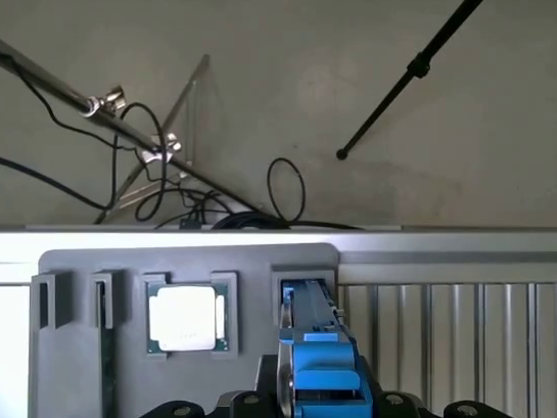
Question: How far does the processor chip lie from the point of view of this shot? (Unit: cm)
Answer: 26.5

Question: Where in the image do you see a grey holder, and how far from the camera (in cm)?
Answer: (x=70, y=373), 27.3 cm

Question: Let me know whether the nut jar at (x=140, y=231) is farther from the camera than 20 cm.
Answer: Not in the image

